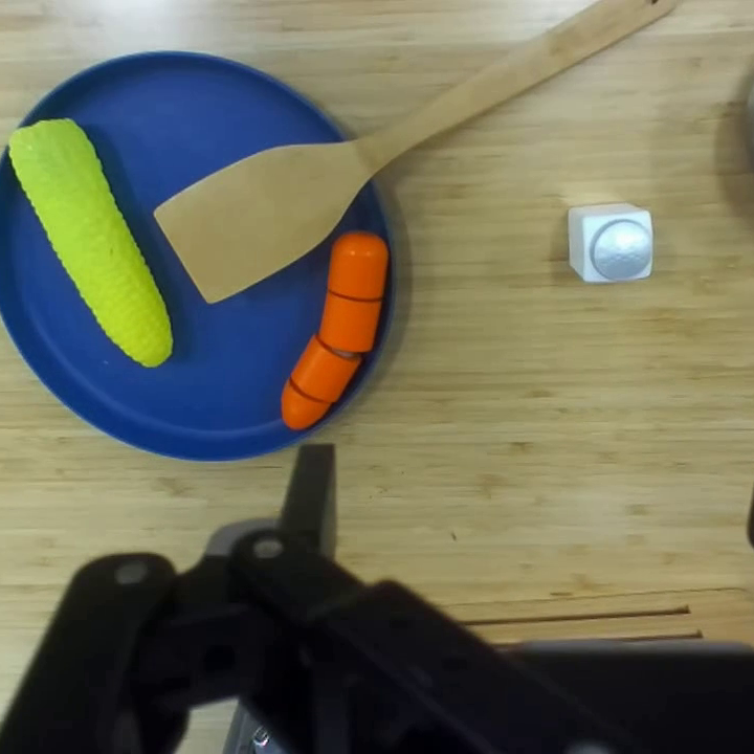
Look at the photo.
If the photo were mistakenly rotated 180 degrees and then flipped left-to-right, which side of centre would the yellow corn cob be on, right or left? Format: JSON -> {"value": "left"}
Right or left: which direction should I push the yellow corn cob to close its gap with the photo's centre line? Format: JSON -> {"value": "right"}
